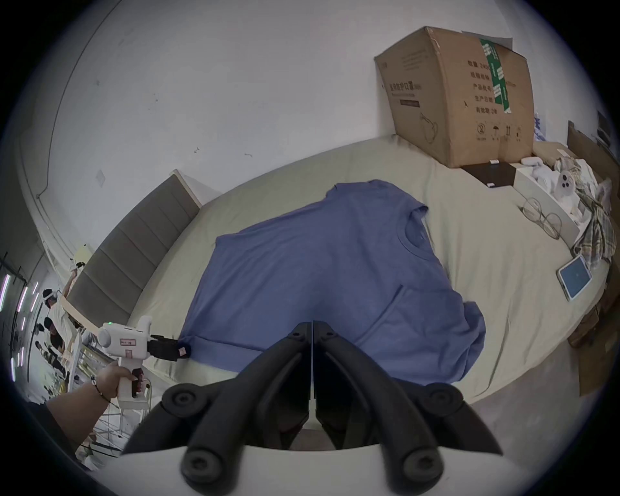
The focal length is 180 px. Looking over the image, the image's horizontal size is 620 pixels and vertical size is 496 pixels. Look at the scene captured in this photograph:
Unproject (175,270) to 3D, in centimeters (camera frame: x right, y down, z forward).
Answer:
(-59.8, 9.7, 67.4)

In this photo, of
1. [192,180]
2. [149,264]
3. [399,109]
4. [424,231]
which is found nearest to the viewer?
[424,231]

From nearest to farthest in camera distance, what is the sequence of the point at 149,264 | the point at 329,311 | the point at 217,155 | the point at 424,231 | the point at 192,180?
the point at 329,311, the point at 424,231, the point at 149,264, the point at 217,155, the point at 192,180

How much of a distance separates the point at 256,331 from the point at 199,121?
1289mm

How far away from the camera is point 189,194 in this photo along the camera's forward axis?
3.930 feet

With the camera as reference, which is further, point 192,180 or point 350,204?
point 192,180

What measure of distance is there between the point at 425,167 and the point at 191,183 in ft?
4.945

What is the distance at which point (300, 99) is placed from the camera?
815 millimetres

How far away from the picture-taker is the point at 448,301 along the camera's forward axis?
0.221 metres

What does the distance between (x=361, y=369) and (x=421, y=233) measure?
1.179 ft

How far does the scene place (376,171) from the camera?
0.599 meters

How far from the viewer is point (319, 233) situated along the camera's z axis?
0.461 metres

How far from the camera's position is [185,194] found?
1155 mm

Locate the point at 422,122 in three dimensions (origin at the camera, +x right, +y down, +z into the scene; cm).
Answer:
(45.5, -51.0, 53.7)

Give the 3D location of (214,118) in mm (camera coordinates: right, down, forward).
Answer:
(-603, -824, 865)

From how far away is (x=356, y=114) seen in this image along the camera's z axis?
857 mm

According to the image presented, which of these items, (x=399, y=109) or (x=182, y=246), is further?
(x=182, y=246)

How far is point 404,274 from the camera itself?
29.8cm

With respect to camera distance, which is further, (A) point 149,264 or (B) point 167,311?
(A) point 149,264

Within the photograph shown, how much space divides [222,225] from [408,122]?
1012 mm

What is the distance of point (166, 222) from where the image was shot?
3.141 ft

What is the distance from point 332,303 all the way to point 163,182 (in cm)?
137.4

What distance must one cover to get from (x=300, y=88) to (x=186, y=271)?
108.5 cm
